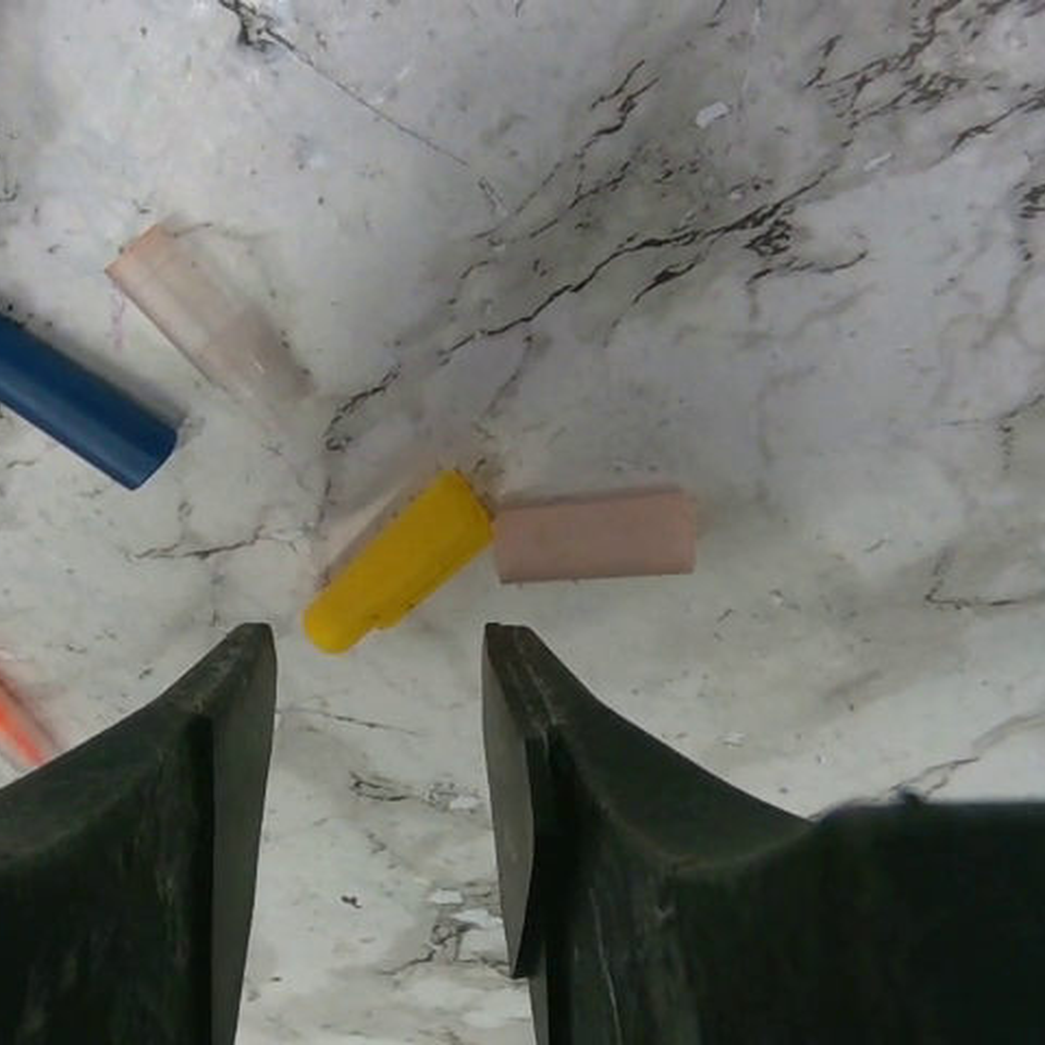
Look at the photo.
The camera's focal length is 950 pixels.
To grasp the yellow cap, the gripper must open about 13 mm.
